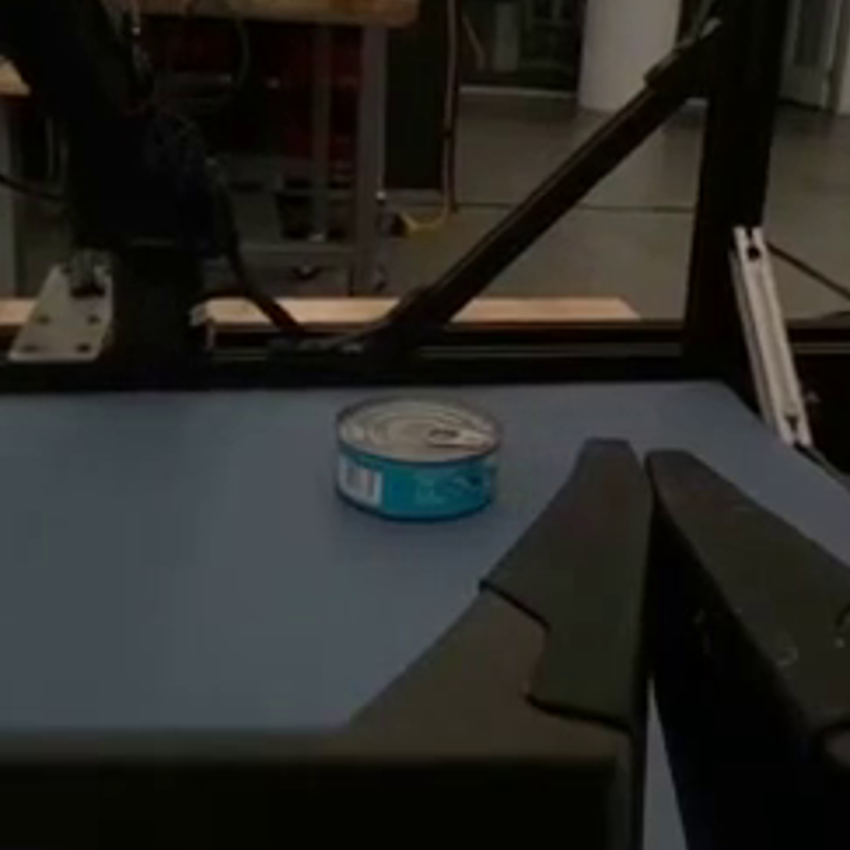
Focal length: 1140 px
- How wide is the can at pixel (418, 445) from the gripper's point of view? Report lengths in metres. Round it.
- Approximately 0.08 m.
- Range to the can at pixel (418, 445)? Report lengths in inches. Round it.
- That's 22 in.
